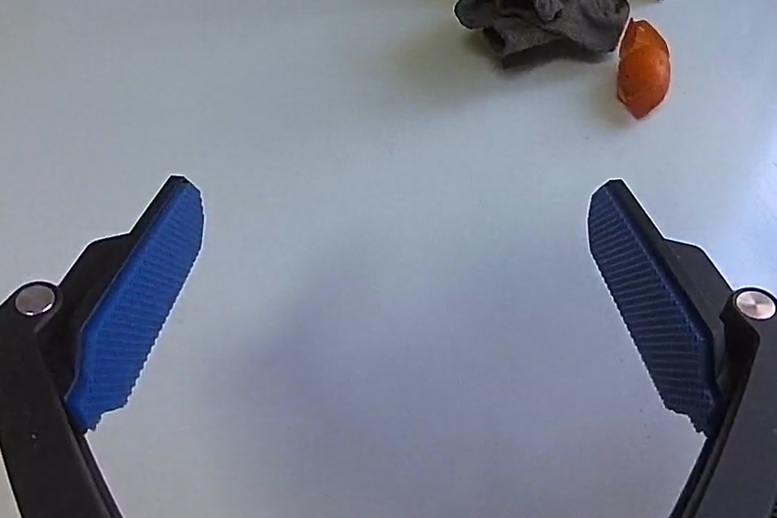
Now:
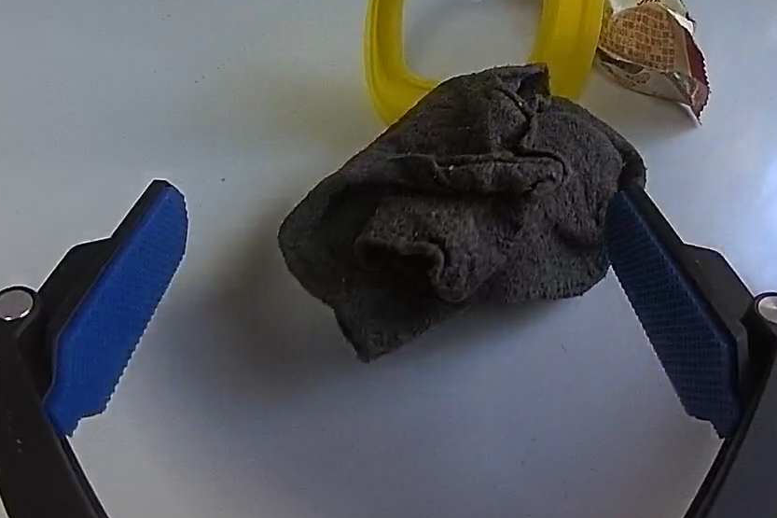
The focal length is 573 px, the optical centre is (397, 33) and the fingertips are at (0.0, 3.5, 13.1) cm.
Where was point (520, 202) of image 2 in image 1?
out of view
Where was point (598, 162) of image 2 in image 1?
out of view
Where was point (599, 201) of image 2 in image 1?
[604, 8]
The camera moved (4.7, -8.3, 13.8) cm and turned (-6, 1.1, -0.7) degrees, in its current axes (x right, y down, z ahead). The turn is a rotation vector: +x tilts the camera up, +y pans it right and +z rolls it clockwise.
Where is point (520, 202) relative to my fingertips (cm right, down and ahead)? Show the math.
Match in image 1: out of view, so can't triangulate
Estimated depth ≈ 11.9 cm
Right of the camera ≈ 2.7 cm
Down from the camera ≈ 3.7 cm
Offset = (right, down, depth) - fingertips = (2.7, 3.7, 11.9) - (0.0, 3.5, 13.1) = (2.7, 0.2, -1.2) cm
Would closing now pinch that exact spot? maybe
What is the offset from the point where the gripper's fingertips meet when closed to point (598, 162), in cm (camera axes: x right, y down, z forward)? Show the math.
Match in image 1: out of view, so can't triangulate
Estimated depth ≈ 14.0 cm
Right of the camera ≈ 5.2 cm
Down from the camera ≈ 3.4 cm
Offset = (right, down, depth) - fingertips = (5.2, 3.4, 14.0) - (0.0, 3.5, 13.1) = (5.2, -0.1, 0.9) cm
Would closing now pinch that exact spot? no
